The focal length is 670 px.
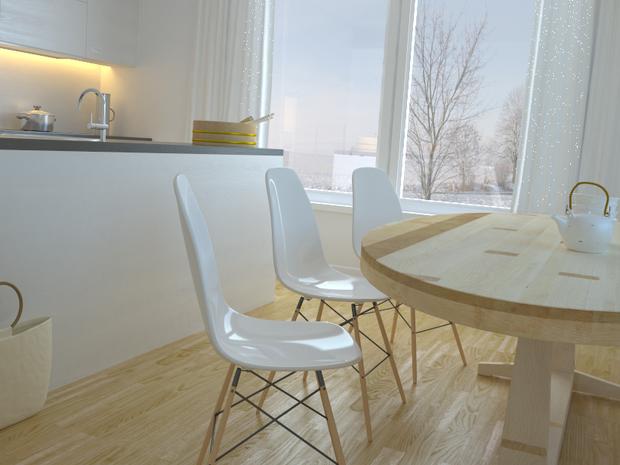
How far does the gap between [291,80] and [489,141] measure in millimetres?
1623

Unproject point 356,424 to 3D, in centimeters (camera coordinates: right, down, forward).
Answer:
(17, 69, 244)

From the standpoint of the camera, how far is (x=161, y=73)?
5.64 m

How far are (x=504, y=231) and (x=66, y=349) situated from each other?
1720mm

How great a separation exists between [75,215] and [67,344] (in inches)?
19.8

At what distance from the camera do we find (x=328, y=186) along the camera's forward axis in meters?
5.20

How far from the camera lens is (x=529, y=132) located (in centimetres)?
437

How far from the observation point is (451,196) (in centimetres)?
480

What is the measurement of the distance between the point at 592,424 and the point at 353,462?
1.03 metres

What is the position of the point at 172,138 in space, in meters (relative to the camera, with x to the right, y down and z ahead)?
(-1.17, -0.80, 5.65)

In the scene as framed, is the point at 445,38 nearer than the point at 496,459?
No

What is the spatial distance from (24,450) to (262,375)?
104 centimetres

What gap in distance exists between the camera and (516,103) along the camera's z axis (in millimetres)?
4554

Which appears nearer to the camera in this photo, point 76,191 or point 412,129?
point 76,191

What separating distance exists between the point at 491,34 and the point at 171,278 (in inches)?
112

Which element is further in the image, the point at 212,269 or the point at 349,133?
the point at 349,133

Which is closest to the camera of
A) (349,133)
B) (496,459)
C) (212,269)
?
(212,269)

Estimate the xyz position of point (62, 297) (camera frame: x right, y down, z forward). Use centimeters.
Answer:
(-94, 24, 256)

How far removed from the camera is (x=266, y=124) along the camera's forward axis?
5.23 meters

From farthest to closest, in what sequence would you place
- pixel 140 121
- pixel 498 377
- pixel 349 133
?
pixel 140 121 > pixel 349 133 > pixel 498 377

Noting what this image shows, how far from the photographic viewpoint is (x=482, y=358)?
331 cm

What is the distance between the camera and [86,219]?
8.61 feet

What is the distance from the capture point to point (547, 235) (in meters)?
2.39
